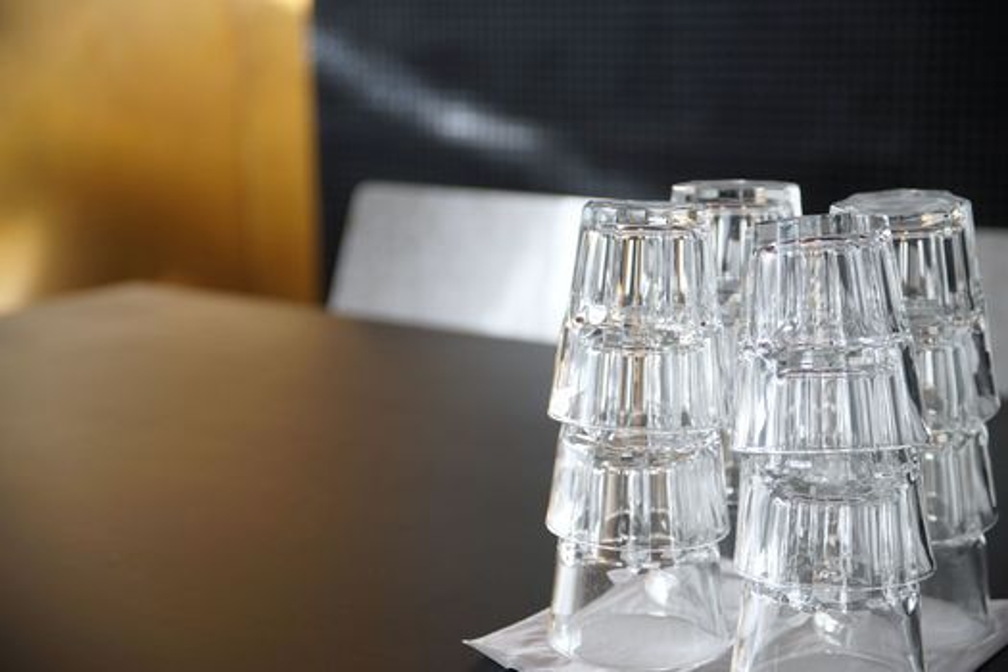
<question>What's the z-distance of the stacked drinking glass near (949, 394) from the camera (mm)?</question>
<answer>~1042 mm</answer>
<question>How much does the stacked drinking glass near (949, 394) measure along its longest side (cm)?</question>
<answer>~19.3 cm</answer>
